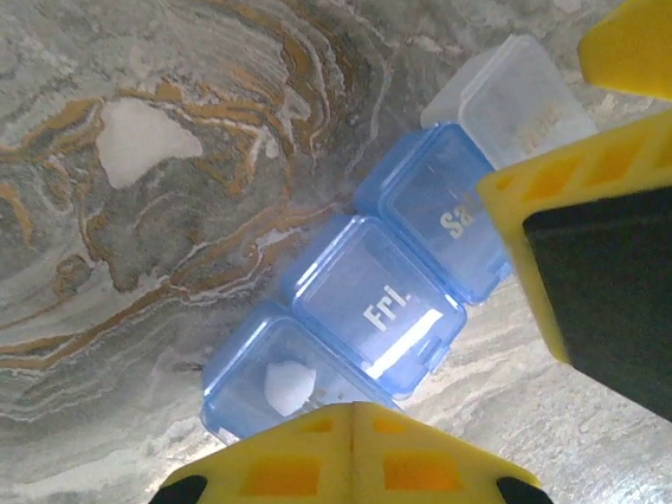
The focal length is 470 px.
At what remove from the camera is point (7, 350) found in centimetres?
10.1

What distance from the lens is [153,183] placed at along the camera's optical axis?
106 millimetres

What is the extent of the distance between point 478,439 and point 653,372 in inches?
3.49

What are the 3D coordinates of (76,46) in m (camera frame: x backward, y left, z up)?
(-0.098, 0.055, 0.043)

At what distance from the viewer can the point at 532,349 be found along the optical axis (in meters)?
0.151

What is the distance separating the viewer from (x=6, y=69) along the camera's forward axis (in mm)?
94

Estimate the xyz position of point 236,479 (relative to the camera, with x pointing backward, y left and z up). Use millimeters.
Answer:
(-65, 14, -32)

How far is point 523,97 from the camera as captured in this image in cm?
11.0

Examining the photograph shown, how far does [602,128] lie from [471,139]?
0.232 ft

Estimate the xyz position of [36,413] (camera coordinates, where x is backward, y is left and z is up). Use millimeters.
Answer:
(-105, 68, -37)

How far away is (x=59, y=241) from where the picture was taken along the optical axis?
4.01 inches

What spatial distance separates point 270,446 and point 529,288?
0.050 meters

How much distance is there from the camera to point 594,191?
6.4cm

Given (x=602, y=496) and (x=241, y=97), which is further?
(x=602, y=496)

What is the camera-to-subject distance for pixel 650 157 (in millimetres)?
61

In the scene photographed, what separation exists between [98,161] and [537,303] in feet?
0.310

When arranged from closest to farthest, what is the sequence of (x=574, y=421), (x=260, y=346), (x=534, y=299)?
(x=534, y=299) → (x=260, y=346) → (x=574, y=421)

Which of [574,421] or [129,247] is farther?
[574,421]

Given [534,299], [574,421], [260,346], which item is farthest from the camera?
[574,421]

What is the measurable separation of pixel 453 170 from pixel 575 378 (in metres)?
0.100

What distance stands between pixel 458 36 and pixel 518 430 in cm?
12.6

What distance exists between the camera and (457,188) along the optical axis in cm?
10.7

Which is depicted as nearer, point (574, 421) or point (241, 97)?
point (241, 97)
